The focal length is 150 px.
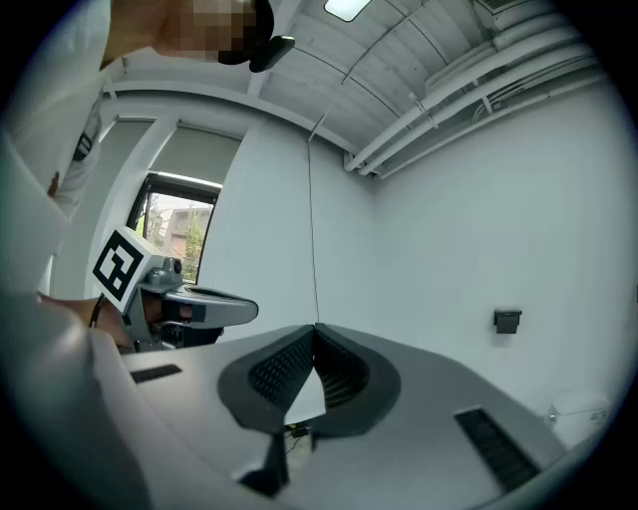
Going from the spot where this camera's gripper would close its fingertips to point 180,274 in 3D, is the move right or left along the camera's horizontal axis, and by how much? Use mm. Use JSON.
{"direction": "left", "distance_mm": 182}

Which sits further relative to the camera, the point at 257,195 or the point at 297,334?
the point at 257,195

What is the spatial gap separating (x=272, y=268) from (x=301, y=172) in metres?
0.91

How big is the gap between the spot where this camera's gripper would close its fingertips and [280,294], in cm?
98.5

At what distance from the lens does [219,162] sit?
3.732ft

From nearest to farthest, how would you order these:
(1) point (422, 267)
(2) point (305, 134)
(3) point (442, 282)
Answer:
(3) point (442, 282)
(1) point (422, 267)
(2) point (305, 134)

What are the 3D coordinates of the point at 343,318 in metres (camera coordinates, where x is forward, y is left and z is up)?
(1.250, -0.225, -0.575)

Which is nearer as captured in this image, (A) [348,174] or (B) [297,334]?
(B) [297,334]

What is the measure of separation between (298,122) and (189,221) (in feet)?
4.55

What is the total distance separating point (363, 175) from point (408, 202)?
0.73m

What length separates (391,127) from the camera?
994mm

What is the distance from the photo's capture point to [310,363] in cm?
9.7

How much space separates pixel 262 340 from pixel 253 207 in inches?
44.01

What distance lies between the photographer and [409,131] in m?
0.99

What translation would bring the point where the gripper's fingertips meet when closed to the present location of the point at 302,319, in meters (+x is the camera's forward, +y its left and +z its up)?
(0.961, 0.107, -0.444)

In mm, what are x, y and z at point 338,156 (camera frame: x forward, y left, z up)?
(1605, -246, 1152)

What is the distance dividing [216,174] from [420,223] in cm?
191.0

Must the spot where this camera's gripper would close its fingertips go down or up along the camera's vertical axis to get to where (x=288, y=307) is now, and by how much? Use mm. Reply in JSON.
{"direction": "down", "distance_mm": 339}

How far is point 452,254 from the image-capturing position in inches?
36.52

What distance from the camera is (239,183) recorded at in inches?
39.28

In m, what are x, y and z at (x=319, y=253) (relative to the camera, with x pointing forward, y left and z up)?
(1.240, -0.014, -0.003)

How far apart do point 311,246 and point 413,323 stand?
1.11m

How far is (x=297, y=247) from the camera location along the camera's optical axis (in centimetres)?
115.2

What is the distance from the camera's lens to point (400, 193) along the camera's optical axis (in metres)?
1.45

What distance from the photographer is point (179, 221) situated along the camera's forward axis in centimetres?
102.6

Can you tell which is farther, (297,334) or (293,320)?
(293,320)

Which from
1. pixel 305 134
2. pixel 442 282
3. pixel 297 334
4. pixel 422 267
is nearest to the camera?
pixel 297 334
